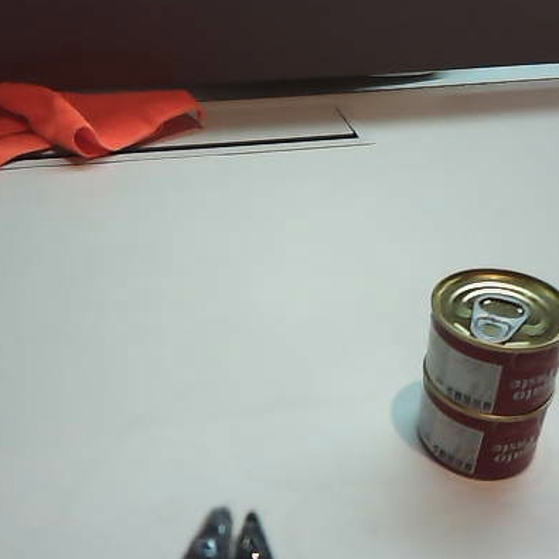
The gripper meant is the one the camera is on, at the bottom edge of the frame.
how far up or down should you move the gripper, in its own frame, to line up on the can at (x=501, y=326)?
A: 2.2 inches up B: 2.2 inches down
B
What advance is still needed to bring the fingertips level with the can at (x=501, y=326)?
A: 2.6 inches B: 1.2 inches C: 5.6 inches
C
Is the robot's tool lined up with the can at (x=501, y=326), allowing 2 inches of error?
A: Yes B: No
B
